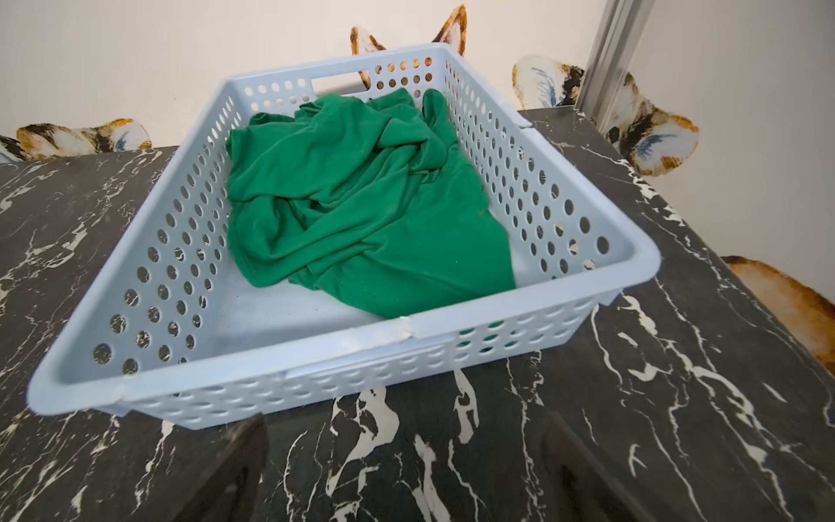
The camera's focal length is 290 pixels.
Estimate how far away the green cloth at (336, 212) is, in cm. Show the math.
True span ≈ 22.7 cm
Endpoints: (228, 238), (478, 178)
Apparent span = √((478 − 228)² + (238 − 178)²) = 257 px
Depth = focal length × true span / apparent span = 290 × 22.7 / 257 = 25.6 cm
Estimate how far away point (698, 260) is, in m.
0.217
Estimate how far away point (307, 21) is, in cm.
36.1
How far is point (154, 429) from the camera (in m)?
0.175
